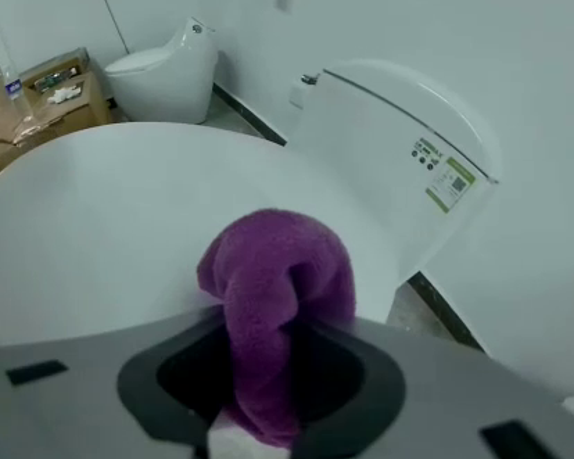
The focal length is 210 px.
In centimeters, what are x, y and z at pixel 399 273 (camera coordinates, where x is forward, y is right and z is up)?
(36.9, 20.8, -8.4)

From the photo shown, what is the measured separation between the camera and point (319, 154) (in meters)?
0.443

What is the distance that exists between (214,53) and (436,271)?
4.734 ft

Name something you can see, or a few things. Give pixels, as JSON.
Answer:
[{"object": "white lid", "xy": [118, 208]}]

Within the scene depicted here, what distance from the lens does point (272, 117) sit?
103.1 centimetres

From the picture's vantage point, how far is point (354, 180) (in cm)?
41.0

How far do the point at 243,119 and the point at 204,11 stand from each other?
0.889 metres

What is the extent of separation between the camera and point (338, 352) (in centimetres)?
7.1

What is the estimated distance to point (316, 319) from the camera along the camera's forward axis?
0.306ft

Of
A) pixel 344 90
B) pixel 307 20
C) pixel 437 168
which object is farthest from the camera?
pixel 307 20

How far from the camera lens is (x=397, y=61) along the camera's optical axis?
448 mm

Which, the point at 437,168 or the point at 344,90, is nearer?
the point at 437,168

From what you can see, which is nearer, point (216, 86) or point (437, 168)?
point (437, 168)

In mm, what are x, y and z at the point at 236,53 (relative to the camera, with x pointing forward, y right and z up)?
(959, -278, 1044)

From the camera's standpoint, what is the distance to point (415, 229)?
337 mm

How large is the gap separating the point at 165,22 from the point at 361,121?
5.595 feet

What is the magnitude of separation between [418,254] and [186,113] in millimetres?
1296

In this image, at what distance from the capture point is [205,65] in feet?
2.823
